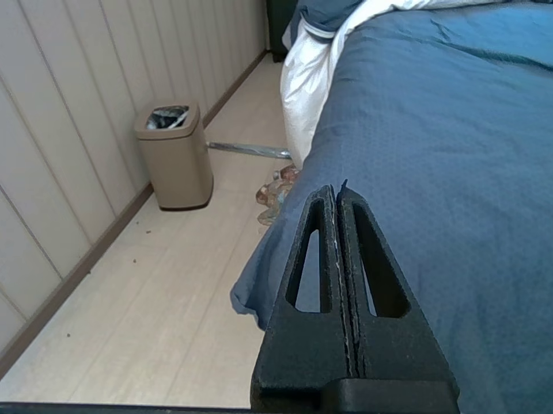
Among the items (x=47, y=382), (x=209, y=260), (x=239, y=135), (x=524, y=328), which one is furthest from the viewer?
(x=239, y=135)

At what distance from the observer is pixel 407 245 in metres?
0.309

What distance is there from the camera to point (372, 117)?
411 millimetres

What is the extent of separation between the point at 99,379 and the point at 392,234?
2.160 ft

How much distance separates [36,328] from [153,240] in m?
0.306

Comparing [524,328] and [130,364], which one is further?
[130,364]

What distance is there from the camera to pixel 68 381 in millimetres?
716

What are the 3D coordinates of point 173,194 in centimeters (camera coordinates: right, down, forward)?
(-28.0, -3.4, 104.4)

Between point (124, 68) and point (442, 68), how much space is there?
798mm

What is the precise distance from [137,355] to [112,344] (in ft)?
0.205

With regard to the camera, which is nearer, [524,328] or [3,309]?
[524,328]

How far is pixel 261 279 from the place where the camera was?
14.22 inches

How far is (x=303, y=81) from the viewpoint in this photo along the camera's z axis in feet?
2.848

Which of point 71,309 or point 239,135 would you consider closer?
point 71,309

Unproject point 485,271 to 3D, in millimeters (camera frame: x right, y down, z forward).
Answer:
(175, 54, 300)

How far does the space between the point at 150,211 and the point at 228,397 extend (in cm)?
57.6

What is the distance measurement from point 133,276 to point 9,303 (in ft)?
0.762

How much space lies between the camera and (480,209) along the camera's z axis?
1.025ft

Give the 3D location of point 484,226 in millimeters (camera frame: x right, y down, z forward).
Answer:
(177, 17, 306)

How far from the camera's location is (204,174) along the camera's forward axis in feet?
3.487

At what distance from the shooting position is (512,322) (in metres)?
0.303

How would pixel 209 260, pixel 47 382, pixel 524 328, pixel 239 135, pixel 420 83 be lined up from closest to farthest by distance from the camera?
1. pixel 524 328
2. pixel 420 83
3. pixel 47 382
4. pixel 209 260
5. pixel 239 135

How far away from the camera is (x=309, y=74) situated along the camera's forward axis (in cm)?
86.0
